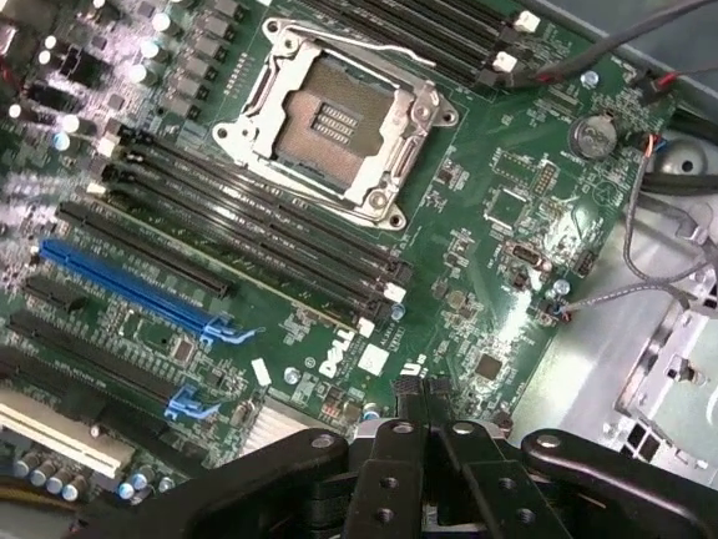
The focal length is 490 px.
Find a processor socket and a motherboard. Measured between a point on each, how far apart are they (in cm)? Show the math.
Processor socket: at (333, 126), depth: about 23.5 cm
Motherboard: at (287, 195), depth: about 23.9 cm
Offset across the image: about 4.0 cm
Depth offset = 23.9 - 23.5 = 0.4 cm
Total distance = sqrt(offset across the image^2 + depth offset^2) = sqrt(4.0^2 + 0.4^2) = 4.0 cm
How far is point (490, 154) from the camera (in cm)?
23.8
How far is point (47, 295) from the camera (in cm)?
23.4
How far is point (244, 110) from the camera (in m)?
0.233
